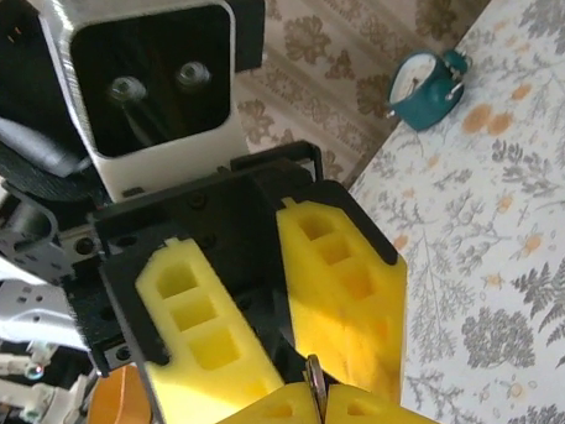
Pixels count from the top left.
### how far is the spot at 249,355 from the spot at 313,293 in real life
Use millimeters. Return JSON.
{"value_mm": 36}

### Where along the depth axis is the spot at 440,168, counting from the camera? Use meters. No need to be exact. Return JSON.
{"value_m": 0.54}

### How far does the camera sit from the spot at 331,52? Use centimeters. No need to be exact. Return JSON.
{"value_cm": 70}

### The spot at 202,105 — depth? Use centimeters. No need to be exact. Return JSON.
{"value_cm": 15}

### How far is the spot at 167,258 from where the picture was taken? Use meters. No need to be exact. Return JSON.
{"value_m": 0.13}

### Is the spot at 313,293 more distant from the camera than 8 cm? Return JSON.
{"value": true}

